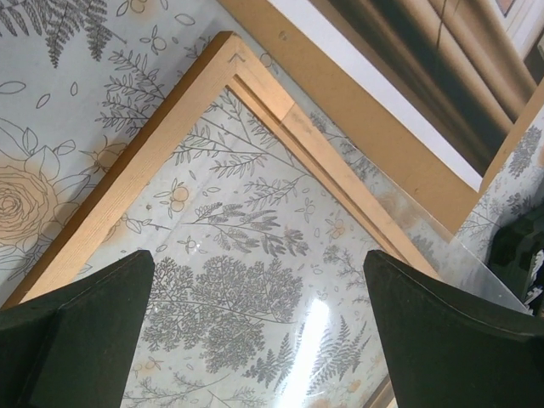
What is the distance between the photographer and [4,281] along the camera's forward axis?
0.190m

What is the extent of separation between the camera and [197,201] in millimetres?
232

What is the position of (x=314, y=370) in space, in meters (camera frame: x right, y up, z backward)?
(0.042, -0.167, -0.365)

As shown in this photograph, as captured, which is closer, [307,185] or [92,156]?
[92,156]

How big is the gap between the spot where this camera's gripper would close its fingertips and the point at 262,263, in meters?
0.133

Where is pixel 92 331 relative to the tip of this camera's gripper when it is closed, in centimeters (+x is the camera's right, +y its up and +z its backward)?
(-4.2, -1.3, 5.5)

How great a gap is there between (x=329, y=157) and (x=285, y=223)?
0.060 meters

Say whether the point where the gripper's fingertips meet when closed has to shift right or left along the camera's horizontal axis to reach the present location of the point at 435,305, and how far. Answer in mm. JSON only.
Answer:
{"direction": "right", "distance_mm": 45}

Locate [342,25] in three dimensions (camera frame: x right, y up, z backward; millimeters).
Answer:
(45, 115, -237)

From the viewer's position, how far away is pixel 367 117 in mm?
276

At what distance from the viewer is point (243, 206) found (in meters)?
0.252

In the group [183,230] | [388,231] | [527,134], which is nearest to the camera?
[183,230]

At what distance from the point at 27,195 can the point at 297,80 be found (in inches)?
6.58

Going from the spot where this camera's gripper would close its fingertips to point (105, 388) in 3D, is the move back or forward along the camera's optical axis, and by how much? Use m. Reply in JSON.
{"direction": "back", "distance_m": 0.047}

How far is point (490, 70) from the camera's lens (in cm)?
33.3

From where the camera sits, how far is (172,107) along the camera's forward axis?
0.193m

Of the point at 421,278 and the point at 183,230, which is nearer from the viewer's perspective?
the point at 421,278

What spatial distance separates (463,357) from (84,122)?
0.617 ft

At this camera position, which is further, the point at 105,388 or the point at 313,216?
the point at 313,216

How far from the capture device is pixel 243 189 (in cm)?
24.7

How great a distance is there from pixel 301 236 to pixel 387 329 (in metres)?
0.168

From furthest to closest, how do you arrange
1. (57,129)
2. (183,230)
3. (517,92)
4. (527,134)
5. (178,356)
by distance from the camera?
(527,134), (517,92), (178,356), (183,230), (57,129)

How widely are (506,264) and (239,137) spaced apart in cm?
40.2

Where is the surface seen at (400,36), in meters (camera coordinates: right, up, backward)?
(0.093, 0.121, -0.265)

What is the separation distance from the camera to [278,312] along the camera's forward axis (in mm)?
307

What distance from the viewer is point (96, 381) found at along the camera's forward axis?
96mm

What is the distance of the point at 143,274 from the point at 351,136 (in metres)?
0.193
